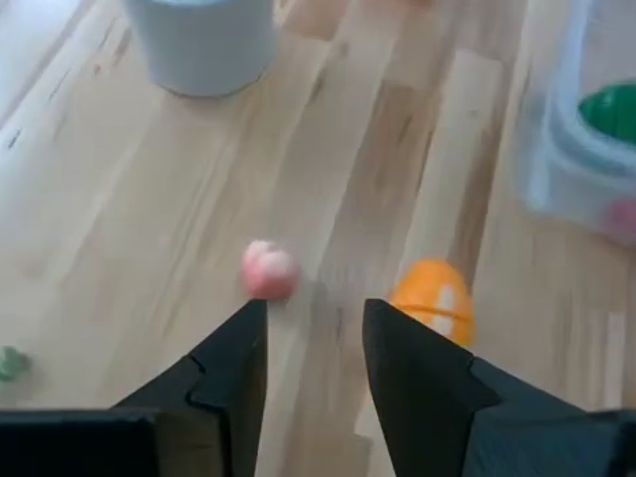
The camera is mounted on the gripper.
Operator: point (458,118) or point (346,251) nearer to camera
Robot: point (346,251)
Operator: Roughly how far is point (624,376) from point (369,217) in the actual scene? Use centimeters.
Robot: 16 cm
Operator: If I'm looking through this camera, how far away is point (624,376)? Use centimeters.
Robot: 25 cm
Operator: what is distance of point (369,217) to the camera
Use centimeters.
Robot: 28 cm
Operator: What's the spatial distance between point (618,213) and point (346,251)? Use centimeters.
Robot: 15 cm
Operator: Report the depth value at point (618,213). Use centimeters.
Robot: 25 cm
